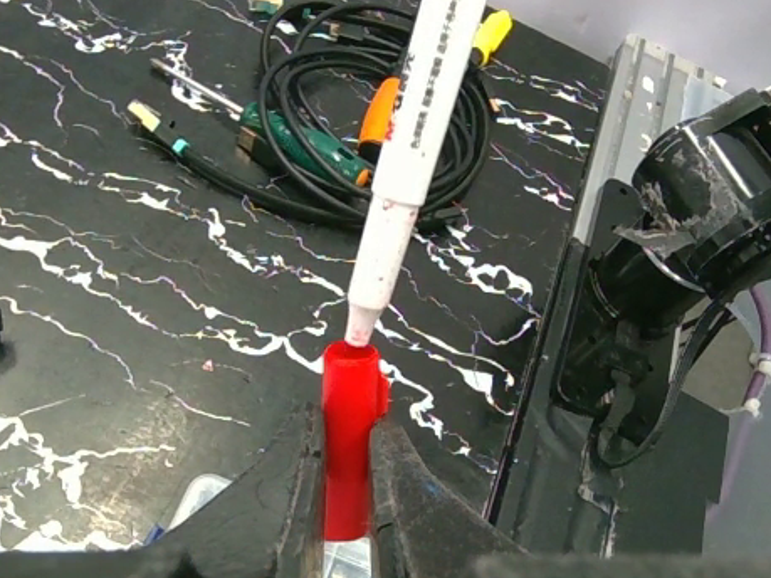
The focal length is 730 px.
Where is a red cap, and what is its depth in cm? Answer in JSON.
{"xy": [353, 382], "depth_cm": 13.7}
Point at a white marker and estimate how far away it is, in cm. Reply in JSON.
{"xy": [427, 78], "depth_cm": 11.9}
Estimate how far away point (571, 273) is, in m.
0.475
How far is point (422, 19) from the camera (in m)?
0.118
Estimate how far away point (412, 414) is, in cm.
39.4
